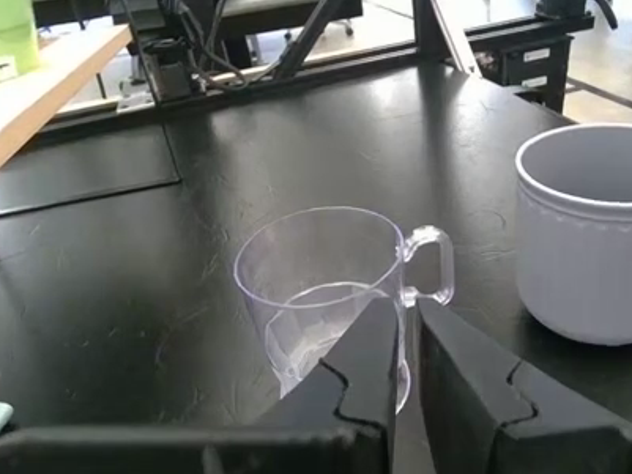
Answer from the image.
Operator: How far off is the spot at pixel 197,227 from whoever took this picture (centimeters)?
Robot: 42.4 centimeters.
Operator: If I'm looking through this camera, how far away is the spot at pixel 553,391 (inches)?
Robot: 2.5 inches.
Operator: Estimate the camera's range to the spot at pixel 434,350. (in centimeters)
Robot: 8.4 centimeters.
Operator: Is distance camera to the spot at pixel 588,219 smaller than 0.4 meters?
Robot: Yes.
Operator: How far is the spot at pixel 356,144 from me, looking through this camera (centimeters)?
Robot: 50.8 centimeters.
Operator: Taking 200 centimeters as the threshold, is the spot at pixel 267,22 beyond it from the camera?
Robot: No.
